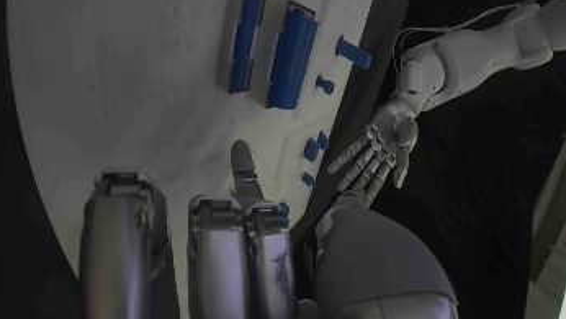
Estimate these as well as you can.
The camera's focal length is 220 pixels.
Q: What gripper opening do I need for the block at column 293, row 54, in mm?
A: Around 27 mm.
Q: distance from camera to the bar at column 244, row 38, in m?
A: Around 0.132 m.
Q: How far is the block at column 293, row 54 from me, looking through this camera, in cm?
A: Around 16.0 cm.
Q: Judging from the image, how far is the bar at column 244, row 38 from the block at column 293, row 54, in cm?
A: Around 4.2 cm.
